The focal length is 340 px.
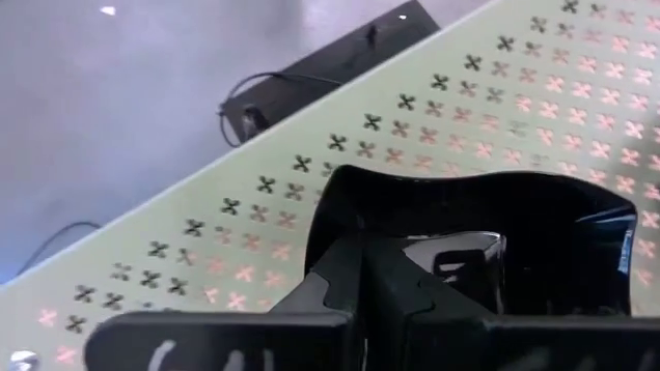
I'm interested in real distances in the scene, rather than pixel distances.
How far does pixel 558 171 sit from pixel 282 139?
0.354ft

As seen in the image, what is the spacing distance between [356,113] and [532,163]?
0.233 ft

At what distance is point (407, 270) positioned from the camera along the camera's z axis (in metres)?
0.075

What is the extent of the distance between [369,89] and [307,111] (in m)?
0.026

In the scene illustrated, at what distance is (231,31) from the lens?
122.6cm

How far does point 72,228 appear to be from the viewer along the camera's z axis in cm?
115.0

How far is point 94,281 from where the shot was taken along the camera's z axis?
128 mm

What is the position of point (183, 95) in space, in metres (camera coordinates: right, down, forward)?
(-0.522, -0.319, 1.199)

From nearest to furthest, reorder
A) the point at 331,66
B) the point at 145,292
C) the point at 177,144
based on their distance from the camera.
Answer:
the point at 145,292 → the point at 331,66 → the point at 177,144

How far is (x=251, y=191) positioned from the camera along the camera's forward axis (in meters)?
0.130

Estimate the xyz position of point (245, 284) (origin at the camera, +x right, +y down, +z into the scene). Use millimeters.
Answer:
(-32, 38, 128)

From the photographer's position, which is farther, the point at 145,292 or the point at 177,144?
the point at 177,144

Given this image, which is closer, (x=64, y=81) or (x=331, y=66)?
(x=331, y=66)

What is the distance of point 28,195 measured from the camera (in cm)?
116.9

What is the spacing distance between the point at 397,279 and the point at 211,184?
8.7 centimetres

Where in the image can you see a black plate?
[487,223]

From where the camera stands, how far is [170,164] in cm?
116.7

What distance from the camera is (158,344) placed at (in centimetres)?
3.5
